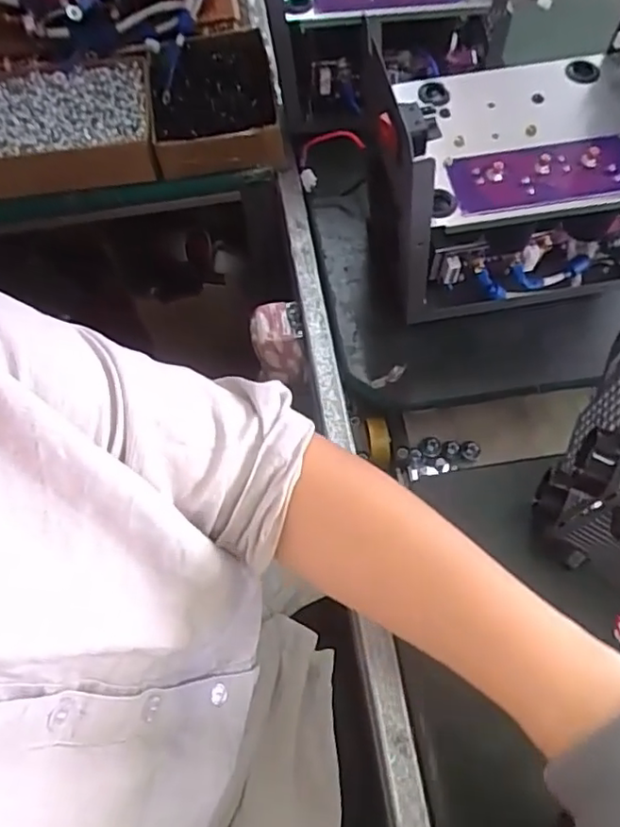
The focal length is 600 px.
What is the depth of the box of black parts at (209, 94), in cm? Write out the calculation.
Endpoints: (204, 36), (222, 172)
Physical size ≈ 15.0 cm
Size in the image = sqrt((222 - 204)^2 + (172 - 36)^2) = 137 px
Distance from the camera = focal length * physical size / size in the image = 600 * 15.0 / 137 = 65.7 cm
